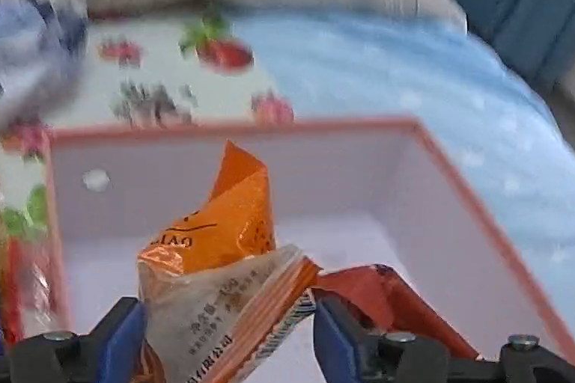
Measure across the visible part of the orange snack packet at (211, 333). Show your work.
Actual size ≈ 3.8 cm
Opposite edges: (139, 285), (257, 364)
Apparent size = √((257 − 139)² + (364 − 285)²) = 142 px
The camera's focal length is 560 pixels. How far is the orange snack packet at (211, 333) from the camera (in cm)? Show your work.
Distance = focal length × actual size ÷ apparent size = 560 × 3.8 ÷ 142 = 15.0 cm
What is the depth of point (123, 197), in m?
0.407
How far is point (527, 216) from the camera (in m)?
0.581
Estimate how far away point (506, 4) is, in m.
2.025
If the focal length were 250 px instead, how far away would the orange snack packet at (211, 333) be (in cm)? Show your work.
Distance = focal length × actual size ÷ apparent size = 250 × 3.8 ÷ 142 = 6.7 cm
